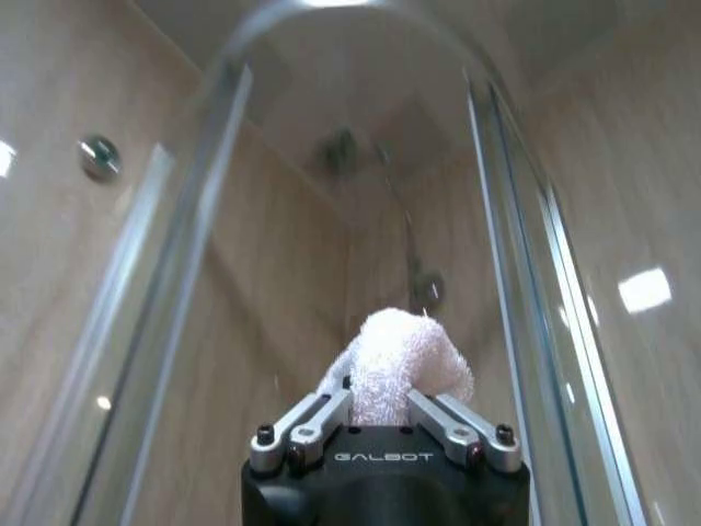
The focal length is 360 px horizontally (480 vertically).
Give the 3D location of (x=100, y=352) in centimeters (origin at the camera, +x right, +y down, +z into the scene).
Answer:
(-57.4, 14.3, 79.8)

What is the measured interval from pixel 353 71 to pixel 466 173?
51.3 centimetres

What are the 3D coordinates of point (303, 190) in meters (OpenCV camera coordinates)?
(-0.223, -0.259, 1.578)

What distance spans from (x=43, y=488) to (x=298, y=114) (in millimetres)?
1102

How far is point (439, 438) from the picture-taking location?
0.448 feet

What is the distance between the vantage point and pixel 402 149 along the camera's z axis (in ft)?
4.742

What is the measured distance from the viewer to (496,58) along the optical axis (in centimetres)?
119.1

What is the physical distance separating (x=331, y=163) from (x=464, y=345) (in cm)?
79.1

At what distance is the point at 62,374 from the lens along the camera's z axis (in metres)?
0.772

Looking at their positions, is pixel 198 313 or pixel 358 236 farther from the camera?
pixel 358 236

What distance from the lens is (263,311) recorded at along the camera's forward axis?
1.234 meters

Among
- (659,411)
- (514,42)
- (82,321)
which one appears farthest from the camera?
(514,42)

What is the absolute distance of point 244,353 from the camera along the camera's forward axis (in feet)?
3.722

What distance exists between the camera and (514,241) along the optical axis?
652 millimetres

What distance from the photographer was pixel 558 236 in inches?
39.47

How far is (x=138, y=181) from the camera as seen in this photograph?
102.6cm

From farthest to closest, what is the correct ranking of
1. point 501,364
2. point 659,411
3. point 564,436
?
point 501,364 → point 659,411 → point 564,436

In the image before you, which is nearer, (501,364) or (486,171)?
(486,171)

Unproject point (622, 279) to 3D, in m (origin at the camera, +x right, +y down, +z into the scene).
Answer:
(0.650, 0.022, 0.856)

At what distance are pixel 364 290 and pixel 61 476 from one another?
1.078 metres

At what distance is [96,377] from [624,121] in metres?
1.431

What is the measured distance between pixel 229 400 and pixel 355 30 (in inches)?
37.33

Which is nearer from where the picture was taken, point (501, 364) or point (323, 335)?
point (501, 364)
